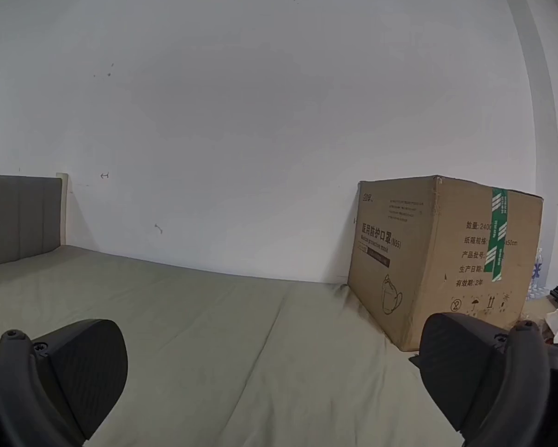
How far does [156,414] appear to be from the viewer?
0.344 metres

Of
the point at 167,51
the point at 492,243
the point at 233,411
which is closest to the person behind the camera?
the point at 233,411

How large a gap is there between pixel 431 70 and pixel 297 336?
4.775 ft

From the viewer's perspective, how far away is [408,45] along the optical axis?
3.630 feet

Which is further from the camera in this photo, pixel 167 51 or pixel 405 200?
pixel 167 51

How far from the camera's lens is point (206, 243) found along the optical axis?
1194mm

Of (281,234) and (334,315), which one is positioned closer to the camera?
(334,315)

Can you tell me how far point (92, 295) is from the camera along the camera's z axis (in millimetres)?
695

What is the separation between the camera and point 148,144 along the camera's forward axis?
1122mm

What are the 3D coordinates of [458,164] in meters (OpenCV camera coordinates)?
(0.983, -0.293, 1.197)

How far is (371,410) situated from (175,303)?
0.649m

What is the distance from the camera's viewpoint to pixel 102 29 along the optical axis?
1.006 m

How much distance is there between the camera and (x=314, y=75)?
1121 mm

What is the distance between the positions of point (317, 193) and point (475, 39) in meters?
1.513

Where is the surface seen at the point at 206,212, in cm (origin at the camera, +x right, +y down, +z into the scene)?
(-33.5, -4.6, 117.8)

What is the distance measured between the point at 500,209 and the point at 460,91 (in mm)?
963

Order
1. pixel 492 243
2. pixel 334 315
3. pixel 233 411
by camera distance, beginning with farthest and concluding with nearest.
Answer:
pixel 334 315
pixel 492 243
pixel 233 411

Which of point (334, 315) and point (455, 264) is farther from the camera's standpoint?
point (334, 315)

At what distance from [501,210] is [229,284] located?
102.1 centimetres

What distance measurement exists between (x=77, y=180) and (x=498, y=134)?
2.443 meters

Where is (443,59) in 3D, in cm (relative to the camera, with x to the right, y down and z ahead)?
(96.4, -91.0, 111.8)

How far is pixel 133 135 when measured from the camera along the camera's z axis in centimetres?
111.1

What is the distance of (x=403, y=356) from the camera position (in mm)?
617
